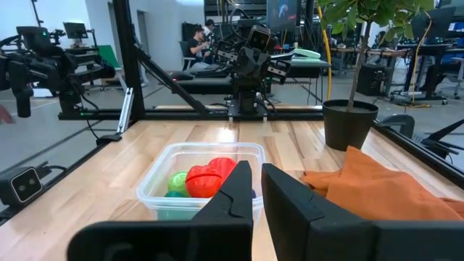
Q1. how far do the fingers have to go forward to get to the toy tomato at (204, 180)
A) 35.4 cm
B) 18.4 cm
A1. B) 18.4 cm

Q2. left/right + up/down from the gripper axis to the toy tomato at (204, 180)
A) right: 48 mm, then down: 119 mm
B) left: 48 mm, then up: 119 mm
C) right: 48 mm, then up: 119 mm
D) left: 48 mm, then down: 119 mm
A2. D) left: 48 mm, then down: 119 mm

